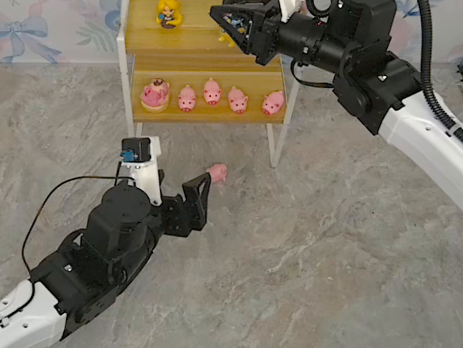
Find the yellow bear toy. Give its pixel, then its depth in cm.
(169, 4), 78.7 cm
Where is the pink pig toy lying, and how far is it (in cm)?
(238, 101), 92.8 cm
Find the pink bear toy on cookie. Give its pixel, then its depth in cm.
(154, 97), 92.4 cm
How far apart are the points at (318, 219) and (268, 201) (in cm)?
10.0
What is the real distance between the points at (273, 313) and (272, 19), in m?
0.515
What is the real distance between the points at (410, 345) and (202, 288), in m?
0.351
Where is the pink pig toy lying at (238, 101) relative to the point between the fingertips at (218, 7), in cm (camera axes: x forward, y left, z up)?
22.0, -4.6, -12.2
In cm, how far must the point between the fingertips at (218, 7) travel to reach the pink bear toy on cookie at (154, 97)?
26.5
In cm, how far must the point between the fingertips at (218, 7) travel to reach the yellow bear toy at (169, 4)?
10.9
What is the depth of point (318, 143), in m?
1.099
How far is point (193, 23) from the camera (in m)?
0.835
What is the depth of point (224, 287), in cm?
90.0
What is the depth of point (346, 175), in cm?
105.2
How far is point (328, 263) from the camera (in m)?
0.930
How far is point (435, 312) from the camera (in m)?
0.876
